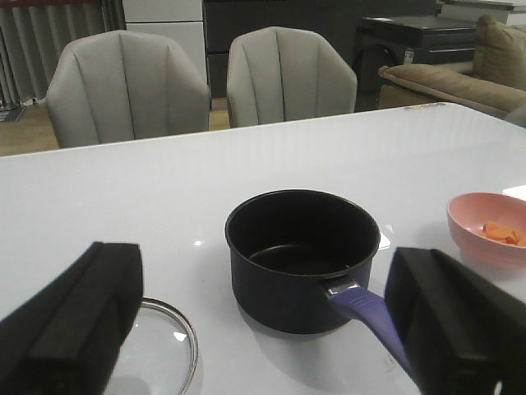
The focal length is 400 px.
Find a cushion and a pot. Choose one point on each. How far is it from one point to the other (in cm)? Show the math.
Cushion: at (505, 37), depth: about 175.0 cm
Pot: at (304, 246), depth: about 54.2 cm
Offset in the image plane: about 120.9 cm
Depth offset = 175.0 - 54.2 = 120.8 cm
Total distance = sqrt(offset in the image plane^2 + depth offset^2) = sqrt(120.9^2 + 120.8^2) = 170.9 cm
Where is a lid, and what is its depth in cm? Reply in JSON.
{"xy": [156, 364], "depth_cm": 39.5}
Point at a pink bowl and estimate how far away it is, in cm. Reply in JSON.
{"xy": [470, 210], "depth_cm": 57.3}
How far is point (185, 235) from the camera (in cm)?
58.4
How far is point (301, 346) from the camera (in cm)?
41.3
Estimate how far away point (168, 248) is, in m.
0.558
